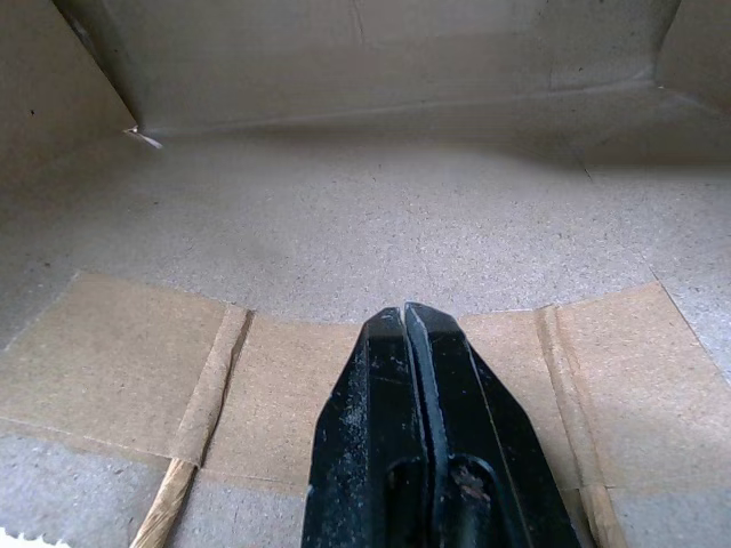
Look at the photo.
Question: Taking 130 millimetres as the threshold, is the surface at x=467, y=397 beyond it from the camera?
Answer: no

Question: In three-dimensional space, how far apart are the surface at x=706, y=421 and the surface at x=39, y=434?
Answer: 140 millimetres

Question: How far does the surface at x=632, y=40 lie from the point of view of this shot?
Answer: 210 millimetres

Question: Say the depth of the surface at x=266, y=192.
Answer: 180 millimetres

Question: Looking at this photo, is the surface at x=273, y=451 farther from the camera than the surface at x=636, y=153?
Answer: no

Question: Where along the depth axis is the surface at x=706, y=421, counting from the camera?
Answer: 89 millimetres

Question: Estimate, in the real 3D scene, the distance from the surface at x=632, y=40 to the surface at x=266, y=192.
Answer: 185 millimetres

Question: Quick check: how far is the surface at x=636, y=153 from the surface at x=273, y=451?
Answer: 171 millimetres

